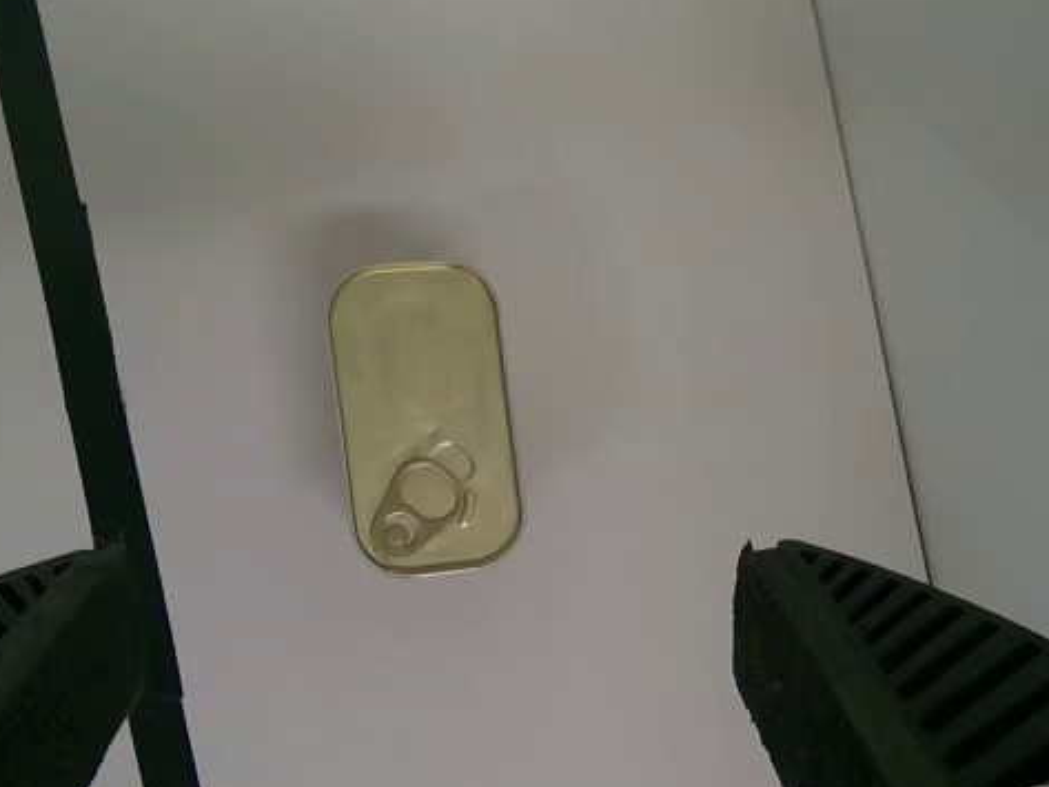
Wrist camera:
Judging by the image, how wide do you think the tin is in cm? 5.4
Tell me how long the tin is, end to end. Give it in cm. 10.0
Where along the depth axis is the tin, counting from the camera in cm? 27.9
